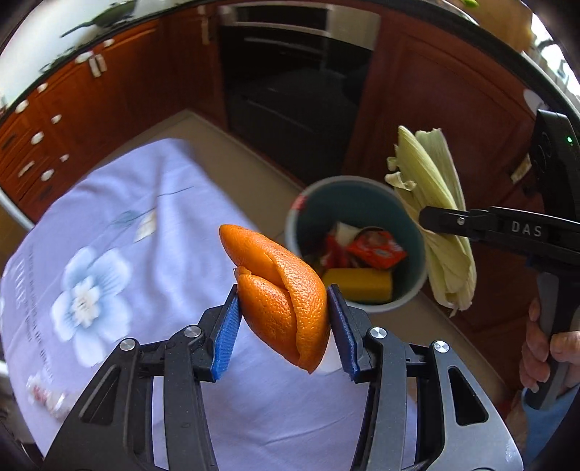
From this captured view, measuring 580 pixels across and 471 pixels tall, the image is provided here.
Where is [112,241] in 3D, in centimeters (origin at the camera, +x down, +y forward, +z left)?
(0.8, 23.3, 22.7)

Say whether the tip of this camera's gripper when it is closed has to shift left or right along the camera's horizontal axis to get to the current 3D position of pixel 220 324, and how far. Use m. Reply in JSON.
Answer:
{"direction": "left", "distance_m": 0.025}

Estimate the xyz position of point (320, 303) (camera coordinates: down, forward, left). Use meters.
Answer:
(0.033, 0.103, -0.018)

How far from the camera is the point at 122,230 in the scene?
9.51 inches

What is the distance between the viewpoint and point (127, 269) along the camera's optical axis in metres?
0.215

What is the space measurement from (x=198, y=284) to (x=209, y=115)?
1.096 metres

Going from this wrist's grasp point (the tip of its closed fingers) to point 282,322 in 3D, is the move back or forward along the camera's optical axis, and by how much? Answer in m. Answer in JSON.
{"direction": "back", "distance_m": 0.034}

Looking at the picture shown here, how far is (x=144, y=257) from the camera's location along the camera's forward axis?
0.223 m

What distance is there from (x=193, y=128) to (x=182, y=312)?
1.228 metres

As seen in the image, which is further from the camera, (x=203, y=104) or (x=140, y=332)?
(x=203, y=104)

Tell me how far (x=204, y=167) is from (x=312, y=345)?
101.4 centimetres

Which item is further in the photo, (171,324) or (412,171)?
(171,324)

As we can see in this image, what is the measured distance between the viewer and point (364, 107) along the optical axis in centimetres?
40.5

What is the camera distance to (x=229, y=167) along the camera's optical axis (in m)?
0.959

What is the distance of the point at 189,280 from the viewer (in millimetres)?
213

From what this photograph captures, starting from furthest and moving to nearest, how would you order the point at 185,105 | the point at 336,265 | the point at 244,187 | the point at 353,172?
the point at 185,105, the point at 244,187, the point at 353,172, the point at 336,265

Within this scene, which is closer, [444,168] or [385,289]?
[444,168]

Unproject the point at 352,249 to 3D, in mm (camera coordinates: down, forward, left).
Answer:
(24, 363, -116)

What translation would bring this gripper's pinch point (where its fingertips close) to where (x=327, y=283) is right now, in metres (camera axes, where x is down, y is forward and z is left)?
(0.038, 0.196, -0.066)

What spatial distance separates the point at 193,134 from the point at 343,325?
1.288 meters

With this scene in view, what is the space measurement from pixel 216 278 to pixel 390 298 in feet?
0.773

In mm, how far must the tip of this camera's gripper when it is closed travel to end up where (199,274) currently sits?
123

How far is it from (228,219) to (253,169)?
755mm

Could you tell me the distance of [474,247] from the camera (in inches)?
14.87

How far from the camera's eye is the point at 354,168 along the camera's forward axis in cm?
55.5

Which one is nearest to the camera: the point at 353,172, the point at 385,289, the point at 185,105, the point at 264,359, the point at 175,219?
the point at 264,359

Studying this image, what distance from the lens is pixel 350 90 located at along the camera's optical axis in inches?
15.96
